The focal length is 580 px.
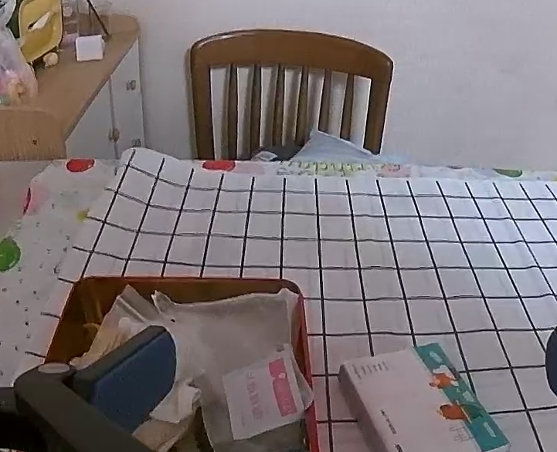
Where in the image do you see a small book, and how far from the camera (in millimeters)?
(426, 412), 385 millimeters

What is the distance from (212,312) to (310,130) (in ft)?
3.202

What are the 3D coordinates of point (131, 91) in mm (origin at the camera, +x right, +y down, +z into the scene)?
(-328, -290, 1223)

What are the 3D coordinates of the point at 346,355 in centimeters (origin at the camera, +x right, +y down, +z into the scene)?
(5.4, 10.7, 46.8)

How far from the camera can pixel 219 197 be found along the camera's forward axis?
0.675m

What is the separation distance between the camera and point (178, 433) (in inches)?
13.82

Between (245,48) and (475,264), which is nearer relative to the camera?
(475,264)

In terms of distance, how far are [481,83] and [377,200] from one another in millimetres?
863

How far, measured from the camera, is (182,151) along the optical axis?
57.08 inches

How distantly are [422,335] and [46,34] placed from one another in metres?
0.916

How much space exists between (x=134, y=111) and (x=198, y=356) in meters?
0.959

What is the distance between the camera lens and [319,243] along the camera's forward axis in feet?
1.976

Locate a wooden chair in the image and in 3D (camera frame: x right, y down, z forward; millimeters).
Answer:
[290,92], at (25, -310, 1321)

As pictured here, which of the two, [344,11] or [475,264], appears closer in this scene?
[475,264]

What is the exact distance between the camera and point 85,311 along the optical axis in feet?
1.489

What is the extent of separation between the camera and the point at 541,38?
1.306m

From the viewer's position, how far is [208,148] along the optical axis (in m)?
1.385

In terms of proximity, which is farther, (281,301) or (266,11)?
(266,11)

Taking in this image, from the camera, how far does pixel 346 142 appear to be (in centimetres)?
127.6

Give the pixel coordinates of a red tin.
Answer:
[59, 334]

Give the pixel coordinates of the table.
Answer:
(444, 233)
